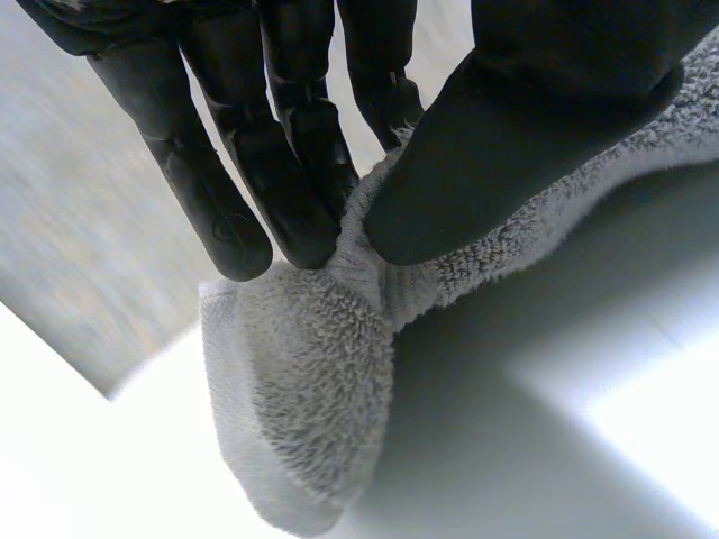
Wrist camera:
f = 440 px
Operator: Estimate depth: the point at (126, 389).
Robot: It's roughly 59.3 centimetres from the lens.
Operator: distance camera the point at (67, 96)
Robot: Its depth is about 53.1 centimetres.
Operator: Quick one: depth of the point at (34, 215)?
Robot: 54.9 centimetres, roughly.
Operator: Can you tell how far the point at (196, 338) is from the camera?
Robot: Close to 60.1 centimetres.
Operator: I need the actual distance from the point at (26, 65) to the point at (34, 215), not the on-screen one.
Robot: About 17.5 centimetres, straight-line.
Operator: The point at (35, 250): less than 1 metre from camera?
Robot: yes
